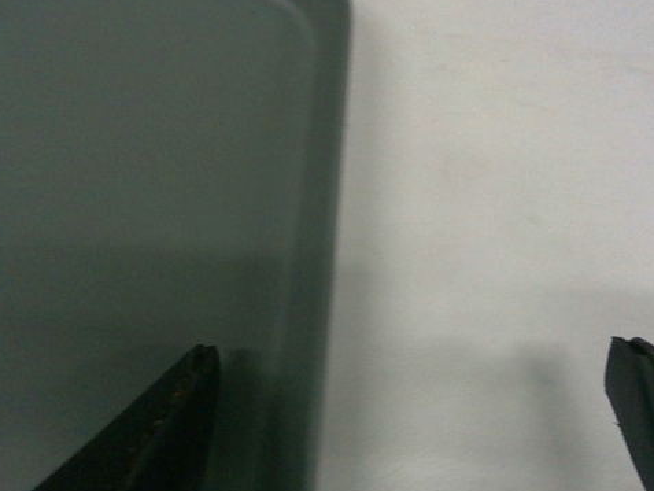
Q: Which one is more in the foreground, the checkout at x=557, y=103 or the surface at x=77, y=296? Return JSON.
A: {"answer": "surface at x=77, y=296"}
Q: Estimate depth: the tray at x=91, y=103. Report lengths in cm. Return JSON.
A: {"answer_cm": 13.5}
Q: camera to the surface at x=466, y=320 distance pls
Report lengths in cm. Return JSON.
A: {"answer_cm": 12.2}
Q: I'd like the distance from the camera to the surface at x=106, y=7. Report lengths in cm. Return JSON.
A: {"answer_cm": 14.9}
Q: Is the surface at x=516, y=33 less than 8.8 centimeters out from the lens? Return JSON.
A: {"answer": false}
Q: Estimate the camera's range to the surface at x=65, y=87. Report lengths in cm. Return JSON.
A: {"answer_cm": 13.7}
